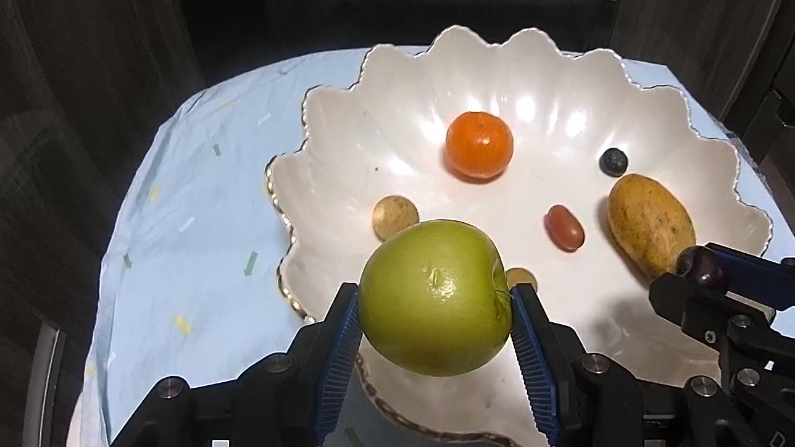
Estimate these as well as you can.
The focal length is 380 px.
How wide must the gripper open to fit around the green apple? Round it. Approx. 4 cm
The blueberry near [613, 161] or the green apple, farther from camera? The blueberry
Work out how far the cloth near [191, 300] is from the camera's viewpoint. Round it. Approx. 18 cm
